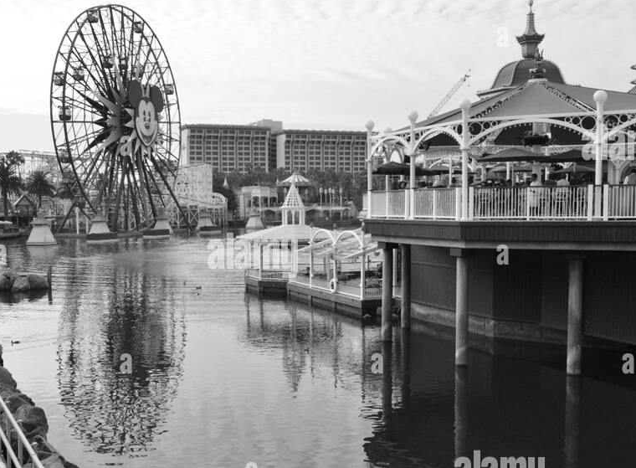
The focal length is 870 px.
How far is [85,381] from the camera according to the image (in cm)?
2508

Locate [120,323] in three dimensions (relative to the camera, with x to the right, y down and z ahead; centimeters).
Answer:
(-867, 391, 3740)

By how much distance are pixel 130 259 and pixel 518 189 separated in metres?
57.1

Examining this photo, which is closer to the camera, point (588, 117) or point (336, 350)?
point (588, 117)

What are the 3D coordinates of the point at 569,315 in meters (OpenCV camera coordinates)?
(6.55, 2.14, 23.17)

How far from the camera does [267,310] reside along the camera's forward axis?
4001cm

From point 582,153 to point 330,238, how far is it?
1632 cm

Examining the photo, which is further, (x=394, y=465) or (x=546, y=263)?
(x=546, y=263)

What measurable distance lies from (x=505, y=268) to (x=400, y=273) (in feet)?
34.0

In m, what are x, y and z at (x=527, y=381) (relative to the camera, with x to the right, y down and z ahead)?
(5.54, 3.92, 23.28)

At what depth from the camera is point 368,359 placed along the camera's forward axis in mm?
27629

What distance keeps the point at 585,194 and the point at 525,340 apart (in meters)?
6.77

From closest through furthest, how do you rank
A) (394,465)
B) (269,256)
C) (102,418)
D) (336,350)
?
(394,465) → (102,418) → (336,350) → (269,256)

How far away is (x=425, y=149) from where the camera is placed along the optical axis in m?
31.7

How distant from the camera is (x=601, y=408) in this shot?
2041 cm

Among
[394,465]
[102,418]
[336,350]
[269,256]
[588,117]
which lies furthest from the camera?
[269,256]

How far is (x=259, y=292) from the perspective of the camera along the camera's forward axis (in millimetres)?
45261

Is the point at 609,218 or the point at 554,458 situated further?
the point at 609,218

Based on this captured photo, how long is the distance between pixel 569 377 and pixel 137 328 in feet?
62.5

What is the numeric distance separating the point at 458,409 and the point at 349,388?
3735 mm

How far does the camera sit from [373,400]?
22.3 metres

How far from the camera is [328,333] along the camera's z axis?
32940 millimetres

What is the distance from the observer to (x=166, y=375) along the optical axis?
25914 millimetres
